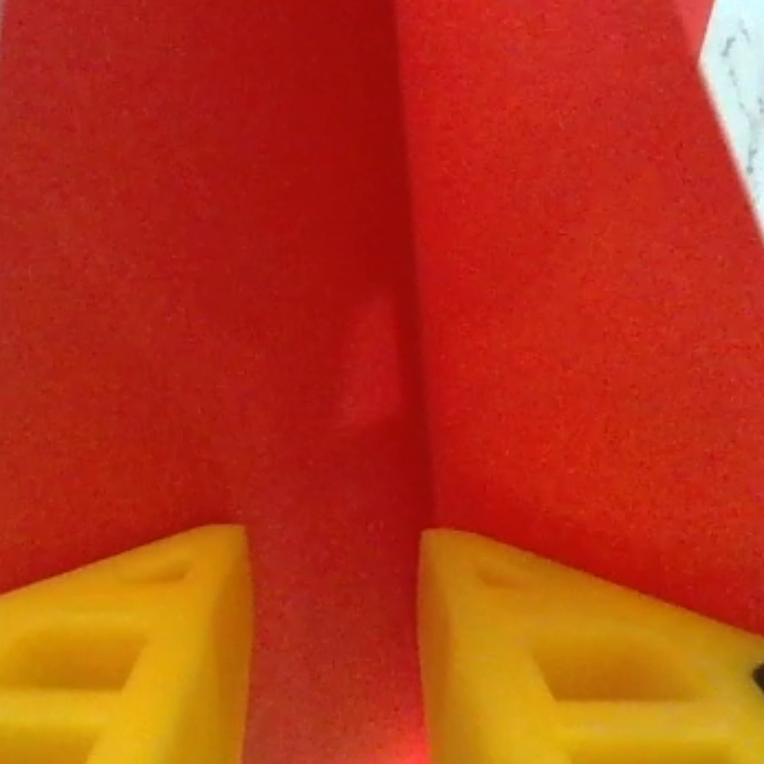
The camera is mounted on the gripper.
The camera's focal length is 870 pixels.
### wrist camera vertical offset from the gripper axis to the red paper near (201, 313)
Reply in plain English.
The red paper near (201, 313) is 3.4 cm up.

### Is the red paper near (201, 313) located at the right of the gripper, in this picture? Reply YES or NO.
NO

